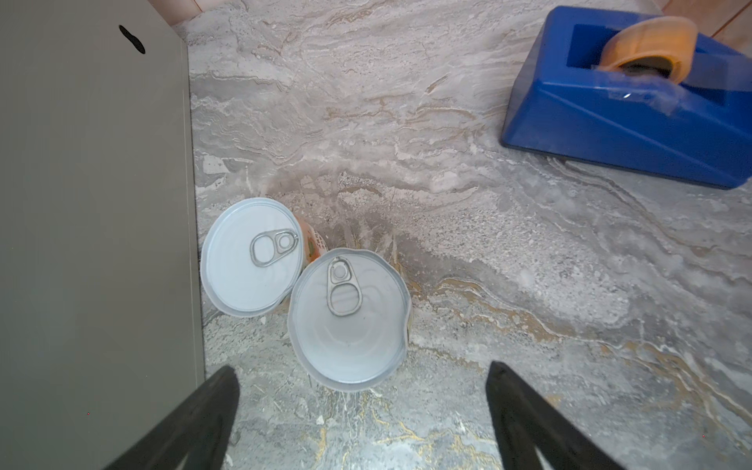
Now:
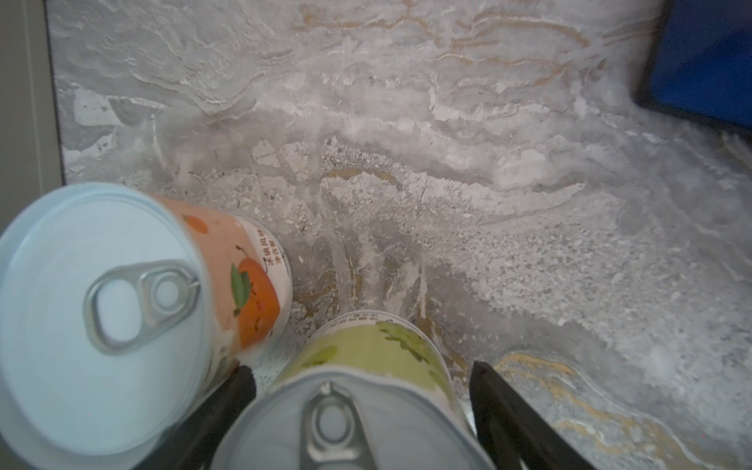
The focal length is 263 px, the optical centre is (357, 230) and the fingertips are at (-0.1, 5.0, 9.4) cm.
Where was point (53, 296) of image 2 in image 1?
[235, 243]
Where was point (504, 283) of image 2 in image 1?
[438, 241]
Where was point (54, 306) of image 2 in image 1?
[236, 248]
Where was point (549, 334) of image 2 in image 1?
[464, 267]
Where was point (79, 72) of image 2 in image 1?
[207, 146]
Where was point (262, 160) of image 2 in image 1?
[306, 186]
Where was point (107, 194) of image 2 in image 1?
[259, 203]
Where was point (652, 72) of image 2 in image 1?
[507, 130]
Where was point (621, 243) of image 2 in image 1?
[500, 216]
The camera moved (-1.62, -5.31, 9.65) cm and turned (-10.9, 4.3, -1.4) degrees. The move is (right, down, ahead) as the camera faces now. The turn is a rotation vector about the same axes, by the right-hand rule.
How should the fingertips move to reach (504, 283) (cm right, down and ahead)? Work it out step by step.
In image 1: (438, 241)
Lens distortion: small
Without the rotation = (438, 241) rotated by (10.9, -4.3, 1.4) degrees = (418, 193)
Shift in y = 193 − 283 = -90 px
Pixels from centre = 193 − 230 = -37 px
Depth = (focal length × move down − pixels from centre × move ahead) ÷ shift = (263 × (-5.31) − (-37) × 9.65) ÷ (-90) = (-1396.53 − (-357.05)) ÷ (-90) = -1039.48 ÷ (-90) = 11.5 cm
Right of the camera = (x − centre x) × depth ÷ focal length = (504 − 357) × 11.5 ÷ 263 = 6.4 cm
Down from the camera = (y − centre y) × depth ÷ focal length = (283 − 230) × 11.5 ÷ 263 = 2.3 cm
From the fingertips = (right, down, depth) − fingertips = (6.4, 2.3, 11.5) − (-0.1, 5.0, 9.4) = (6.5, -2.7, 2.1) cm
Is that point where the fingertips would close? no
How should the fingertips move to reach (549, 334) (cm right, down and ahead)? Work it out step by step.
In image 1: (464, 267)
Lens distortion: small
Without the rotation = (464, 267) rotated by (10.9, -4.3, 1.4) degrees = (440, 219)
Shift in y = 219 − 334 = -115 px
Pixels from centre = 219 − 230 = -11 px
Depth = (focal length × move down − pixels from centre × move ahead) ÷ shift = (263 × (-5.31) − (-11) × 9.65) ÷ (-115) = (-1396.53 − (-106.15)) ÷ (-115) = -1290.38 ÷ (-115) = 11.2 cm
Right of the camera ≈ 8.2 cm
Down from the camera ≈ 4.2 cm
From the fingertips = (right, down, depth) − fingertips = (8.2, 4.2, 11.2) − (-0.1, 5.0, 9.4) = (8.3, -0.8, 1.8) cm
Is that point where the fingertips would close? no
